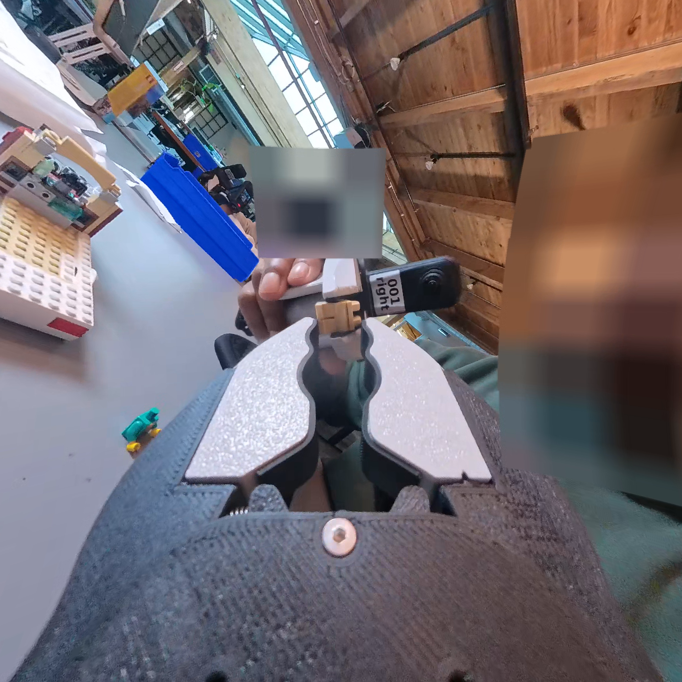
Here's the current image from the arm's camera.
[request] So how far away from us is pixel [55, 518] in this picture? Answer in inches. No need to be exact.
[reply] 5in.
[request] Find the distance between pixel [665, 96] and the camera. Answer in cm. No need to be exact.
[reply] 184cm.
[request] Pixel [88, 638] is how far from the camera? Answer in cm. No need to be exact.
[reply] 4cm.
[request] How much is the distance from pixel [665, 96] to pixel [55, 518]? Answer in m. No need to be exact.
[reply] 3.25m.
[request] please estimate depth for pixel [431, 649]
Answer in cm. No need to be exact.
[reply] 4cm.
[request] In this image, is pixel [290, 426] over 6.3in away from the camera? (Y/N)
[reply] N.
